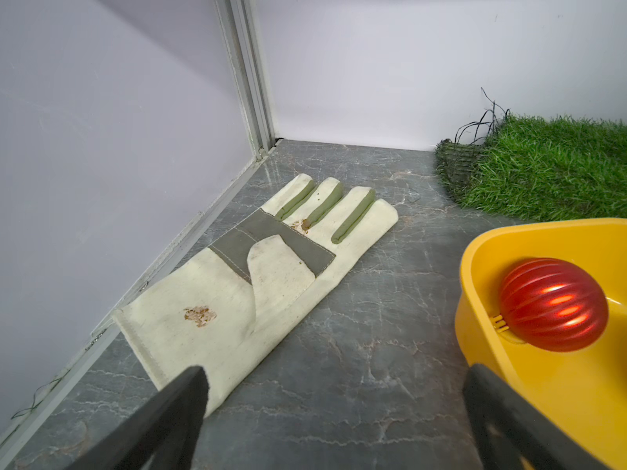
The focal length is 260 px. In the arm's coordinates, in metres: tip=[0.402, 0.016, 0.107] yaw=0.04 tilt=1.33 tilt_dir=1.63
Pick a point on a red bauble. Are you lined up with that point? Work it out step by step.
Red bauble: at (551, 297)
Where the gripper would land if lowered vertically: (336, 450)
Gap right in the picture ≈ 0.138 m
Gap up in the picture ≈ 0.062 m
Picture right, in the arm's axes = (cos(yaw), sin(yaw)) = (cos(0.04), sin(0.04)) = (0.999, 0.040)
Picture up, in the arm's axes = (-sin(yaw), cos(yaw)) = (-0.040, 0.999)
Move = gap right · picture right + gap up · picture up = 0.138 · (0.999, 0.040) + 0.062 · (-0.040, 0.999) = (0.135, 0.067) m
Target = tip + move = (0.402, 0.016) + (0.135, 0.067) = (0.537, 0.083) m
Distance to move = √(0.135² + 0.067²) = 0.151 m
Lined up (within 0.02 m)? 0.151 ≥ 0.02, so no
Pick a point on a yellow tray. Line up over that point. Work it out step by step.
Yellow tray: at (586, 387)
Where the gripper would land if lowered vertically: (336, 450)
Gap right in the picture ≈ 0.163 m
Gap up in the picture ≈ 0.029 m
Picture right, in the arm's axes = (cos(yaw), sin(yaw)) = (cos(0.04), sin(0.04)) = (0.999, 0.040)
Picture up, in the arm's axes = (-sin(yaw), cos(yaw)) = (-0.040, 0.999)
Move = gap right · picture right + gap up · picture up = 0.163 · (0.999, 0.040) + 0.029 · (-0.040, 0.999) = (0.162, 0.035) m
Target = tip + move = (0.402, 0.016) + (0.162, 0.035) = (0.564, 0.051) m
Distance to move = √(0.162² + 0.035²) = 0.166 m
Lined up already (within 0.02 m)? 0.166 ≥ 0.02, so no
